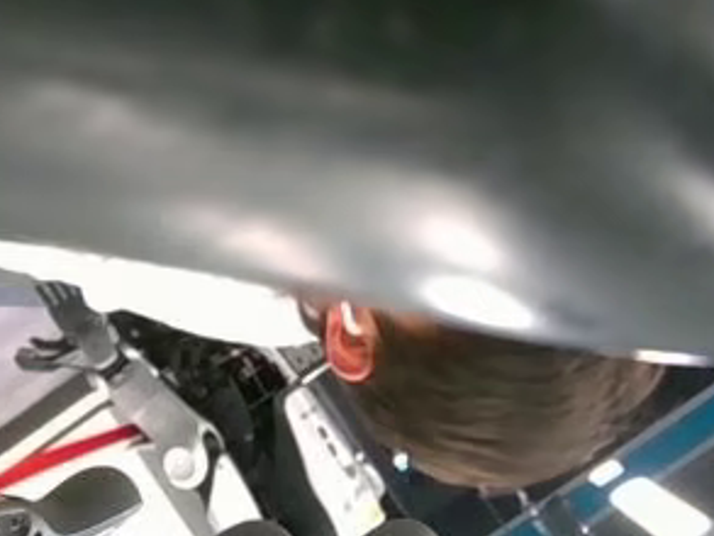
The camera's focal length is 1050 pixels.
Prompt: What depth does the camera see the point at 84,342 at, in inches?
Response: It's about 74 inches away.

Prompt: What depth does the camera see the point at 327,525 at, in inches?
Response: It's about 74 inches away.

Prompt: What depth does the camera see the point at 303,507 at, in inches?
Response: It's about 75 inches away.

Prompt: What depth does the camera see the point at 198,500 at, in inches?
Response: It's about 71 inches away.

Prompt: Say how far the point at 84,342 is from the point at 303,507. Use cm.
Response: It's about 50 centimetres.

